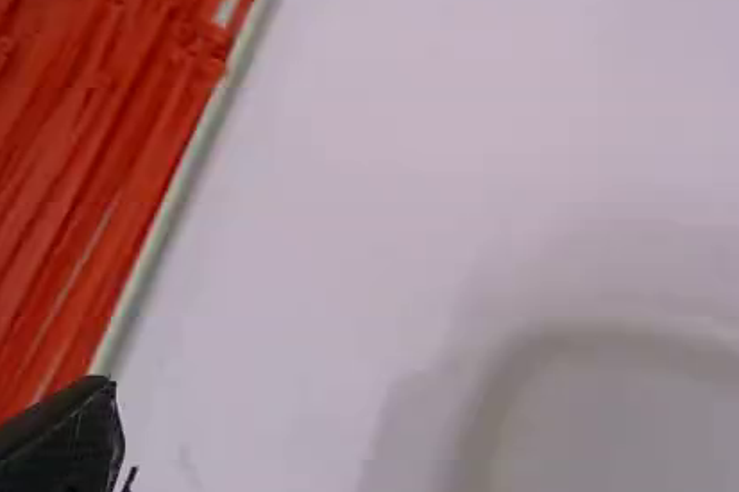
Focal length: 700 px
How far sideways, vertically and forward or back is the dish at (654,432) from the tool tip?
0.075 metres right, 0.143 metres down and 0.127 metres forward to reach the dish at (654,432).

